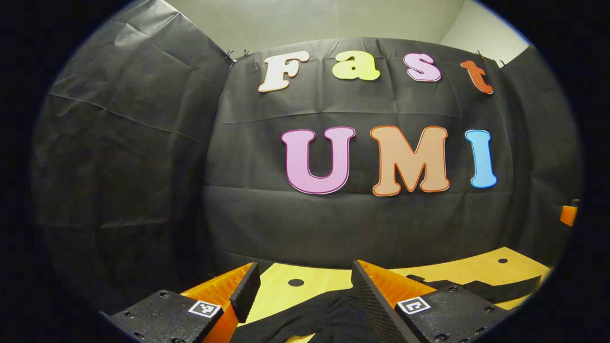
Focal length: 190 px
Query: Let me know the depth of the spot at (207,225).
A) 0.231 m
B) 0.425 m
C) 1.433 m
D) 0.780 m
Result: D
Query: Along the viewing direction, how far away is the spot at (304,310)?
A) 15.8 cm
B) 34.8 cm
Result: B
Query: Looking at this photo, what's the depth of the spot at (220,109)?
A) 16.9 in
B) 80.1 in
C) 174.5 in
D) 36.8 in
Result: D
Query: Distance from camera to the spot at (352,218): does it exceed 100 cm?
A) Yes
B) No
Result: B
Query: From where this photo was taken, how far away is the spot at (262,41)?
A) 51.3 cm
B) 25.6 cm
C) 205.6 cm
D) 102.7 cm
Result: D
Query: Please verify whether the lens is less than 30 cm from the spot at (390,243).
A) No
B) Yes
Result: A
